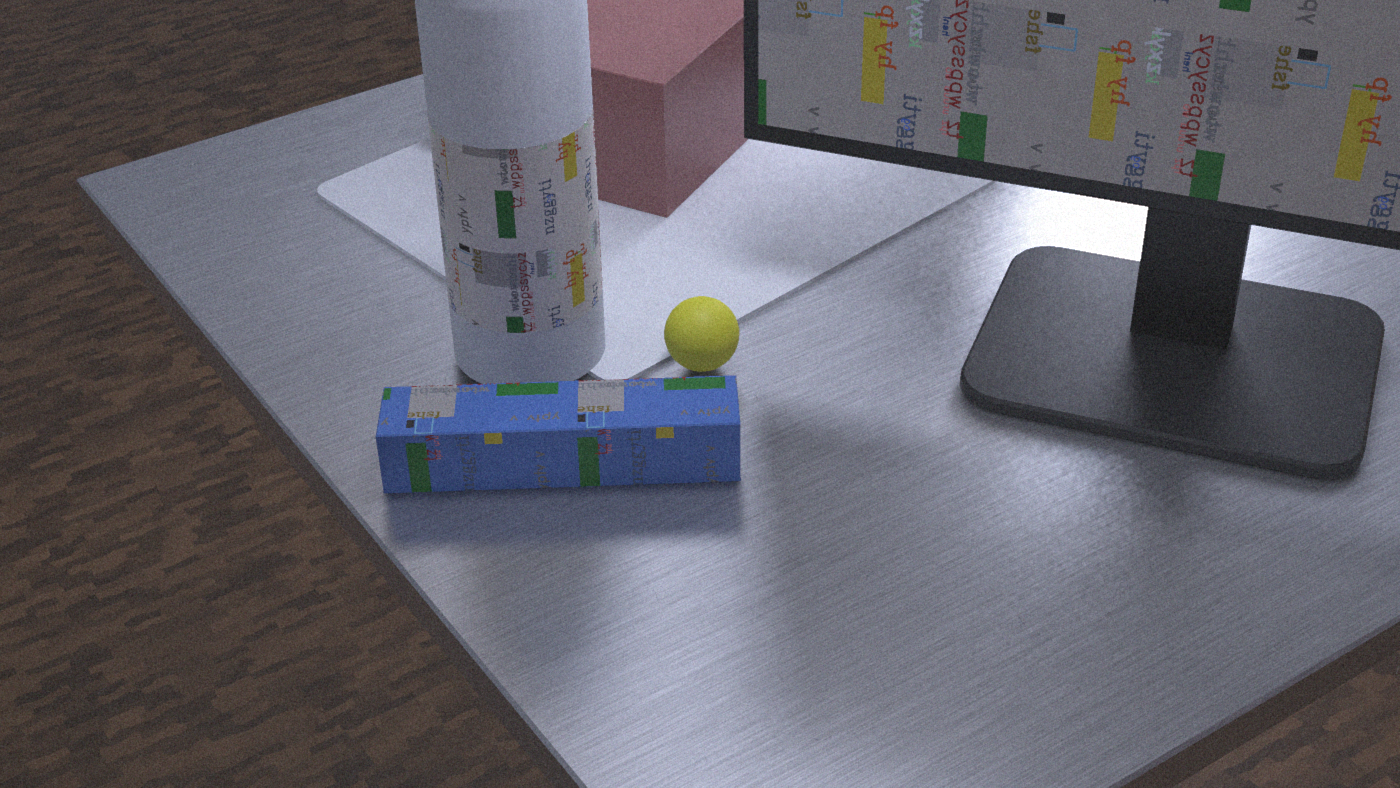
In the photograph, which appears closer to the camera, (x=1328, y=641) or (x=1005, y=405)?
(x=1328, y=641)

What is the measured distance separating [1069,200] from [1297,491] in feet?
1.008

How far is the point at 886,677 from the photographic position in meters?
0.895

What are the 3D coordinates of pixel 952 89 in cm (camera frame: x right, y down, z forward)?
(13.8, -16.6, 104.4)

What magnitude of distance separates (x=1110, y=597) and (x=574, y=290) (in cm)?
33.3

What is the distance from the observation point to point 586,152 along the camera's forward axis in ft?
3.334

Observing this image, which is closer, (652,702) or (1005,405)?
(652,702)

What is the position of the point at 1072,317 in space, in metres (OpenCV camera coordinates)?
(0.217, -0.045, 1.115)

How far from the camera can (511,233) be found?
1.015 m

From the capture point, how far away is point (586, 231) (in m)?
1.040

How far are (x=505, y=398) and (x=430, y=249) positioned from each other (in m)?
0.220

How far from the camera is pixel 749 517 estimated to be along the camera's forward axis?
3.247 feet

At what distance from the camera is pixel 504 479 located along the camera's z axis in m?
1.006

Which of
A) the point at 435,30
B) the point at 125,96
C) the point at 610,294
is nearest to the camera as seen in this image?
the point at 435,30

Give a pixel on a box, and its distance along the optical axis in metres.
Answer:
(559, 434), 0.990 metres

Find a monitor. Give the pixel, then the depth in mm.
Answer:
(1156, 138), 1016 mm

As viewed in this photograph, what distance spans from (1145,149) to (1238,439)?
0.163 metres

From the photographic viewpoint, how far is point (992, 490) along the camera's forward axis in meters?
1.004

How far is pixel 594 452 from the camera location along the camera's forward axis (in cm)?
99.8
